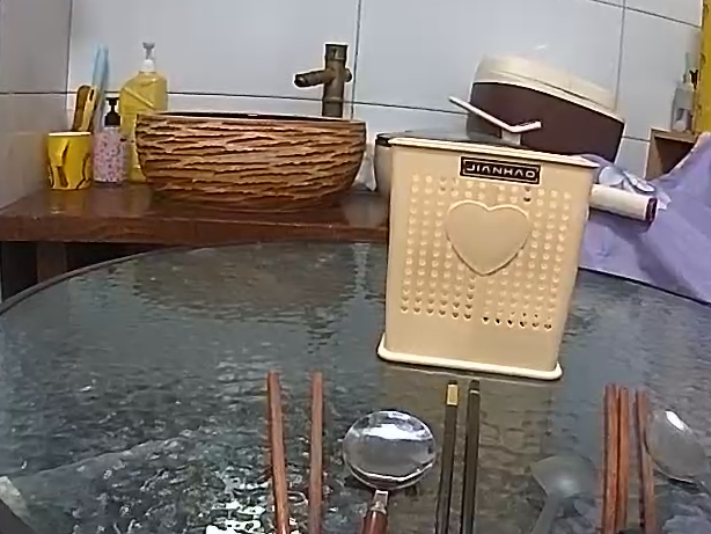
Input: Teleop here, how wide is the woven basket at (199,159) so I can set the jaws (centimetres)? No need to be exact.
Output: 14 centimetres
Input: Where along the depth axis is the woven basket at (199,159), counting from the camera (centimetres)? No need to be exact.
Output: 103 centimetres
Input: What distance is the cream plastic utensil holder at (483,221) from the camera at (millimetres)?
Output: 465 millimetres
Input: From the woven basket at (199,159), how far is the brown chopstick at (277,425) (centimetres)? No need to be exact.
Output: 72 centimetres
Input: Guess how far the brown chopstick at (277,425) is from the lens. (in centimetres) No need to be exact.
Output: 40 centimetres
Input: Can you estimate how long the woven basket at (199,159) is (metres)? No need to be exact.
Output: 0.35 metres
